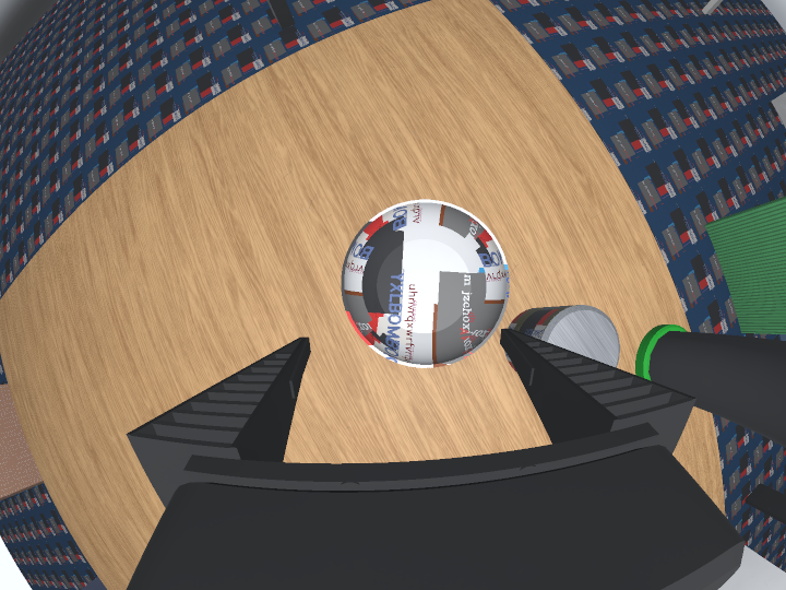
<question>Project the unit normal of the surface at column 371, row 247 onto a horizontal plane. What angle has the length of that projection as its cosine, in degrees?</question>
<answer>38 degrees</answer>
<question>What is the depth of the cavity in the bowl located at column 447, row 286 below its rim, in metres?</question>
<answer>0.041 m</answer>
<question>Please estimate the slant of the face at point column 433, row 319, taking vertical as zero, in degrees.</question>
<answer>90 degrees</answer>
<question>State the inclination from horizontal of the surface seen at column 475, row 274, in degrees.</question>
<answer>39 degrees</answer>
